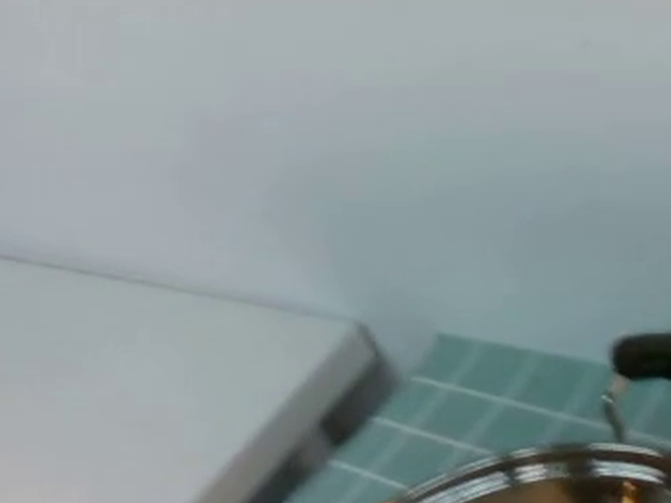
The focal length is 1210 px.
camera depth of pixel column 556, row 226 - 62.7 cm
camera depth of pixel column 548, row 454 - 48.0 cm
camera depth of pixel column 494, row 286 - 70.3 cm
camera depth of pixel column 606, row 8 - 50.3 cm
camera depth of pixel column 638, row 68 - 51.4 cm
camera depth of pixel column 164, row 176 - 86.2 cm
